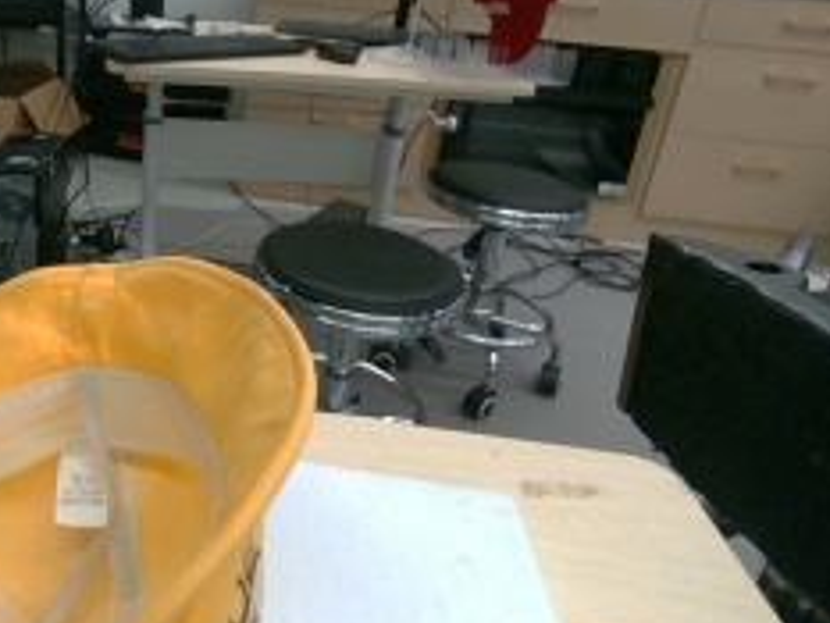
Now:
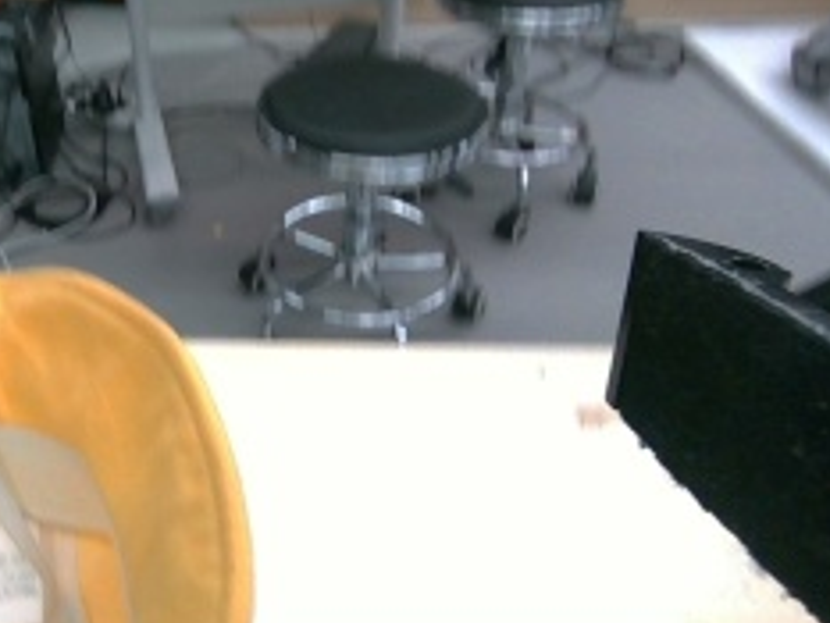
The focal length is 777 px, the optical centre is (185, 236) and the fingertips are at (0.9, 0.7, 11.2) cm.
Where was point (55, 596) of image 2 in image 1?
[117, 509]
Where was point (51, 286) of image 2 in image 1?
[160, 265]
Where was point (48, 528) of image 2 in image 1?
[117, 458]
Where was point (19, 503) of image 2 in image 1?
[103, 431]
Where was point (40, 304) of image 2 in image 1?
[150, 277]
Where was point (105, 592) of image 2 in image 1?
[157, 508]
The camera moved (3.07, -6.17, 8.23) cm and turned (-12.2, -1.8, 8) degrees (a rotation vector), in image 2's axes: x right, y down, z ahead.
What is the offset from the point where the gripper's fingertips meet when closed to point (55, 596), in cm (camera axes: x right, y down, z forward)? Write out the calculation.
In image 1: (117, 509)
Lens distortion: small
Corrected for the turn = (117, 509) rotated by (12.2, 1.8, -8) degrees = (170, 338)
Parallax in y = 338 - 596 = -258 px
Pixels from centre = 338 - 236 = 102 px
Depth = (focal length * move down - pixels from centre * move ahead) / parallax = (777 * (-6.17) - 102 * 8.23) / (-258) = (-4794.09 - 839.46) / (-258) = -5633.55 / (-258) = 21.8 cm
Right of the camera = (x - centre x) * depth / focal length = (55 - 185) * 21.8 / 777 = -3.6 cm
Down from the camera = (y - centre y) * depth / focal length = (596 - 236) * 21.8 / 777 = 10.1 cm
Offset = (right, down, depth) - fingertips = (-3.6, 10.1, 21.8) - (0.9, 0.7, 11.2) = (-4.5, 9.4, 10.6) cm
Would closing now pinch that exact spot? no
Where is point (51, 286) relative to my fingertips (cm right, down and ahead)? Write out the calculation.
In image 1: (160, 265)
Lens distortion: small
Corrected for the turn = (160, 265) rotated by (12.2, 1.8, -8) degrees = (177, 100)
Parallax in y = 100 - 286 = -186 px
Pixels from centre = 100 - 236 = -136 px
Depth = (focal length * move down - pixels from centre * move ahead) / parallax = (777 * (-6.17) - (-136) * 8.23) / (-186) = (-4794.09 - (-1119.28)) / (-186) = -3674.81 / (-186) = 19.8 cm
Right of the camera = (x - centre x) * depth / focal length = (51 - 185) * 19.8 / 777 = -3.4 cm
Down from the camera = (y - centre y) * depth / focal length = (286 - 236) * 19.8 / 777 = 1.3 cm
Offset = (right, down, depth) - fingertips = (-3.4, 1.3, 19.8) - (0.9, 0.7, 11.2) = (-4.3, 0.6, 8.6) cm
Would closing now pinch that exact spot? no
